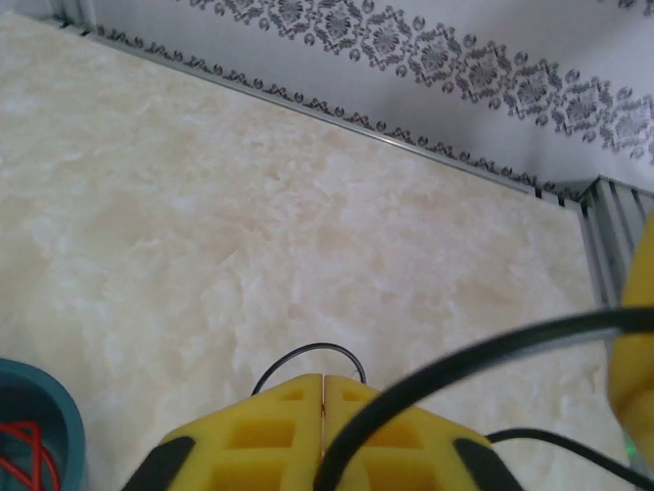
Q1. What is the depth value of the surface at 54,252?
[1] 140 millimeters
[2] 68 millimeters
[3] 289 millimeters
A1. 3

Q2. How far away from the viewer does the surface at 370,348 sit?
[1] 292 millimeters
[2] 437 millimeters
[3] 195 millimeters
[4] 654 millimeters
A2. 1

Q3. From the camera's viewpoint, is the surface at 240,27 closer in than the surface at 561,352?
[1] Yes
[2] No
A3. 2

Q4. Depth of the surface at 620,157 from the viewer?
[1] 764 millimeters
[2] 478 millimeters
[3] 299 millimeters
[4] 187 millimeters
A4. 2

